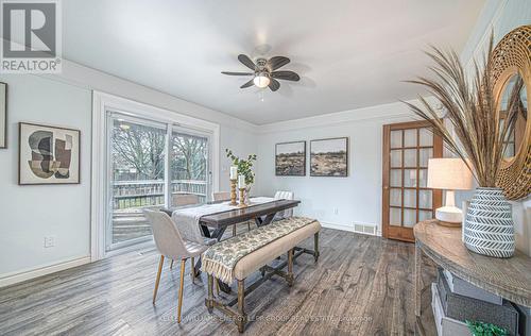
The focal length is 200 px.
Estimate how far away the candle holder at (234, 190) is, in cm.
267.3
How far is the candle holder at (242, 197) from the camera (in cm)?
259.8
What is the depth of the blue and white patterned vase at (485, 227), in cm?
94.0
